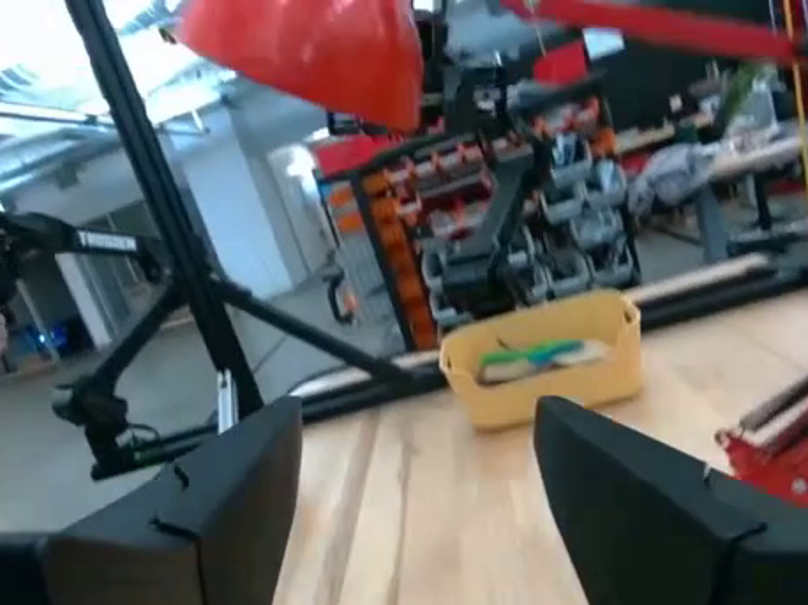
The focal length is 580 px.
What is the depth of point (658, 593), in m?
0.069
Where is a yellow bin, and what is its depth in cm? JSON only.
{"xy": [591, 316], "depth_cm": 66.3}
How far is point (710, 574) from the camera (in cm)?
6.1
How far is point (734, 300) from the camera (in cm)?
67.0
